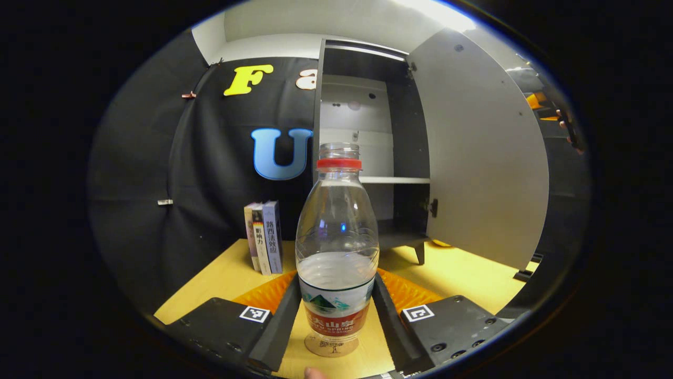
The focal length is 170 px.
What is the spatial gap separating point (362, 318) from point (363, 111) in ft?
2.607

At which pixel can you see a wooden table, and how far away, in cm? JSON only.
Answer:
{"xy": [462, 273], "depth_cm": 37.4}

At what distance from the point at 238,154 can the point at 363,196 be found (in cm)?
82.6

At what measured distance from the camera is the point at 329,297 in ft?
0.304

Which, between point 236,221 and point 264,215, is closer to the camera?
point 264,215

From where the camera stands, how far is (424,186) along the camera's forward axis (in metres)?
0.484

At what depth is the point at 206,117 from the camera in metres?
0.650

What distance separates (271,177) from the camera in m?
0.765

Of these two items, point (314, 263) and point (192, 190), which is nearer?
point (314, 263)

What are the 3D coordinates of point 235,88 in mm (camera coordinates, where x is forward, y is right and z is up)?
(687, -597, 704)

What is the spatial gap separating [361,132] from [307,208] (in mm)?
656

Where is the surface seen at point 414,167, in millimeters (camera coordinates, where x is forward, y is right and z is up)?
(559, 286, 104)

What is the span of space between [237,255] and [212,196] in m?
0.387

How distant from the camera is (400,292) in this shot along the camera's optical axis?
0.287 feet

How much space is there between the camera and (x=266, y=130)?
749mm

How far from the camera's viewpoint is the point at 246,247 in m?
0.642

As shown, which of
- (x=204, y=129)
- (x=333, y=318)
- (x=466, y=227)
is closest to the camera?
(x=333, y=318)

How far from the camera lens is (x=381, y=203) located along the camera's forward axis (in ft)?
2.265
